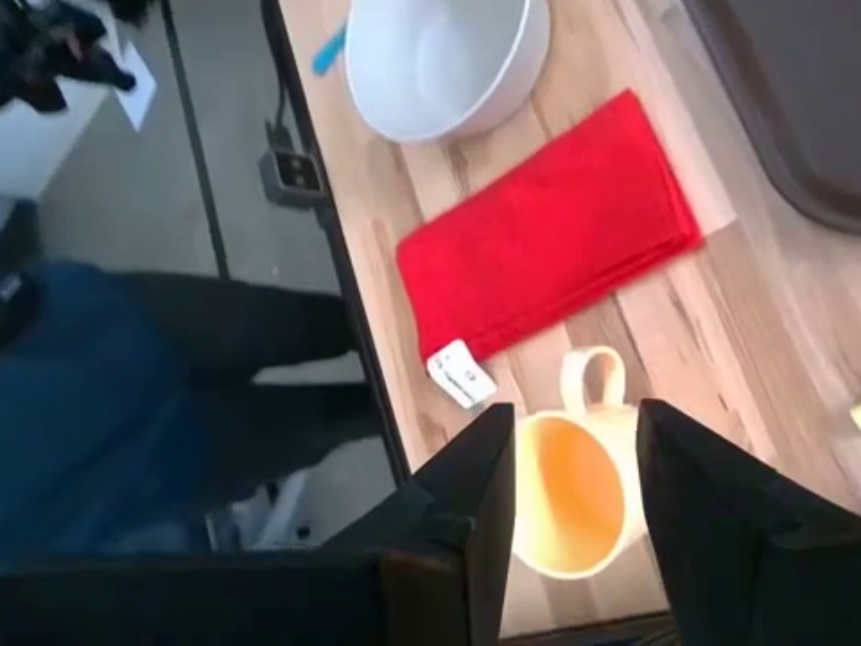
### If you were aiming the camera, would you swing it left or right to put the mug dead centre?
right

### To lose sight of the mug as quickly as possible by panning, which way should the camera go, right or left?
left

